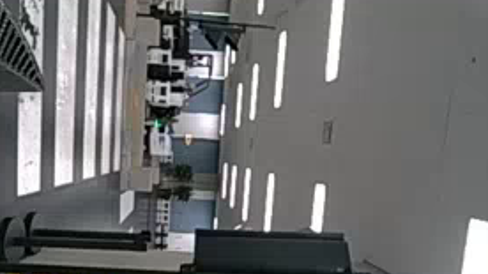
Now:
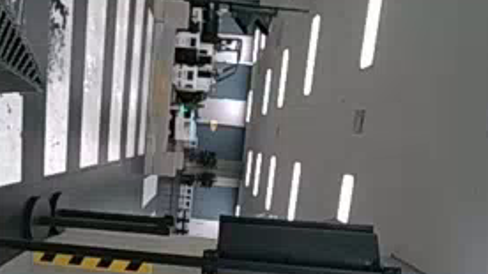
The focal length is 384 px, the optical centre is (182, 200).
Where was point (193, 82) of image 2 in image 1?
[166, 97]
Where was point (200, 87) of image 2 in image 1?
[174, 102]
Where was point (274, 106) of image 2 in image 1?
[247, 119]
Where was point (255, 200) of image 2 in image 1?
[232, 212]
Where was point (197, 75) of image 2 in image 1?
[170, 90]
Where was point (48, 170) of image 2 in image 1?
[22, 190]
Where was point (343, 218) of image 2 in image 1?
[317, 226]
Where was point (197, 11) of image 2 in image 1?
[167, 28]
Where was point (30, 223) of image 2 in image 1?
[4, 244]
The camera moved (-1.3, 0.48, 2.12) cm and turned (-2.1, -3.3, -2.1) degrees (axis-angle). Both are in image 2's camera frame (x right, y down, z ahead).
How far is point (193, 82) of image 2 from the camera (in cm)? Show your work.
In image 1: (166, 97)
Lens distortion: small
With the camera's turn undone = (166, 97) rotated by (2.1, 3.3, 2.1) degrees = (192, 82)
Disparity in x = 192 - 193 = -1 px, too small to triangulate
Depth by eye ≈ 919.8 cm
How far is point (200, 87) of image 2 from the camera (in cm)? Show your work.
In image 1: (174, 102)
Lens distortion: small
With the camera's turn undone = (174, 102) rotated by (2.1, 3.3, 2.1) degrees = (200, 87)
Disparity in x = 200 - 200 = 0 px, too small to triangulate
Depth by eye ≈ 946.3 cm
